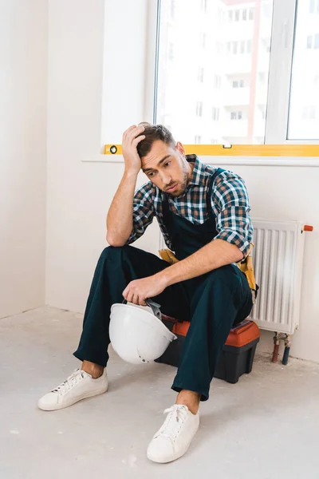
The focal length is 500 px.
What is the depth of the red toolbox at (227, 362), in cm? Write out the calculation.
Opposite edges: (162, 320), (259, 332)
Actual span ≈ 33.5 cm
Apparent span = sqrt((259 - 162)^2 + (332 - 320)^2) = 98 px
Distance from the camera = focal length * actual span / apparent span = 500 * 33.5 / 98 = 170.9 cm
